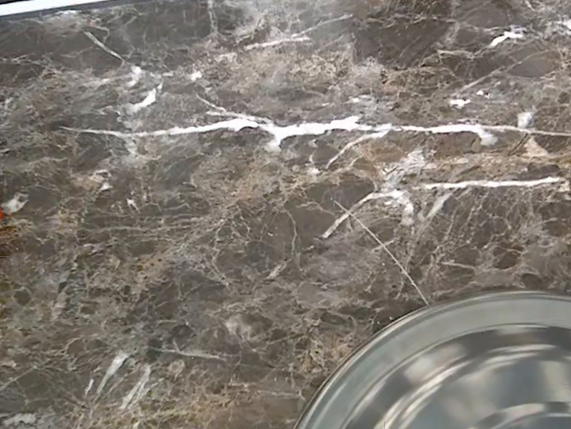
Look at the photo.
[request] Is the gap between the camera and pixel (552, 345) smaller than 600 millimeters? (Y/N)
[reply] Y.
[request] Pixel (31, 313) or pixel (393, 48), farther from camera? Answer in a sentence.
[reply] Pixel (393, 48) is further.
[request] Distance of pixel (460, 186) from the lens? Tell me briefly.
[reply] About 352 millimeters.
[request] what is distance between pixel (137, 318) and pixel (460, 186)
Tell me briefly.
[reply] About 200 millimeters.
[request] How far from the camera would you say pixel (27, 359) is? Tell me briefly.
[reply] Roughly 310 millimeters.
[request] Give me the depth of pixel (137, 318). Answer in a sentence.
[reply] I'd say 319 millimeters.
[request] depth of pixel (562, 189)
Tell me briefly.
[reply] 346 millimeters or so.
